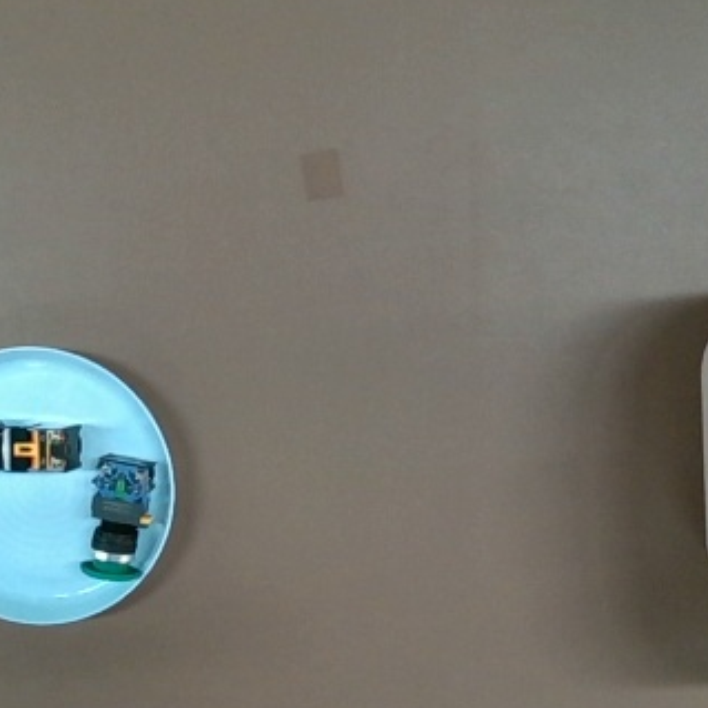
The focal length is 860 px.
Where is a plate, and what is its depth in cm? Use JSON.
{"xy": [3, 535], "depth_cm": 58.8}
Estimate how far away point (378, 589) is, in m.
0.575
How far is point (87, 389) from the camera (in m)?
0.568
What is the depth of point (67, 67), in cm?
54.5
